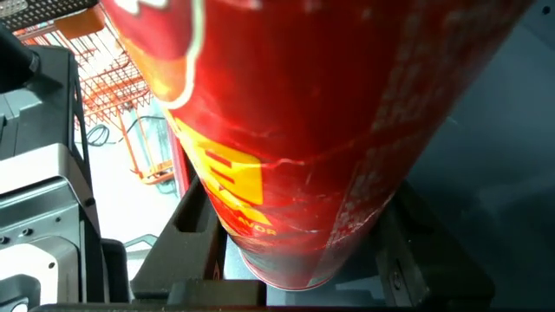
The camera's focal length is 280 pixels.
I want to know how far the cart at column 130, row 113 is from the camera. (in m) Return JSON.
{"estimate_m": 1.484}
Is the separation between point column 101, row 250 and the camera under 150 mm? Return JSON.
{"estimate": false}
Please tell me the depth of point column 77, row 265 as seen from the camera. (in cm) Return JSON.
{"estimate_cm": 30.6}
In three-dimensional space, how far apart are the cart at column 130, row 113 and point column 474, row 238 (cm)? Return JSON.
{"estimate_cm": 160.8}
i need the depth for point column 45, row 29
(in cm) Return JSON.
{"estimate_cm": 56.4}
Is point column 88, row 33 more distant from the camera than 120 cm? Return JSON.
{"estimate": false}
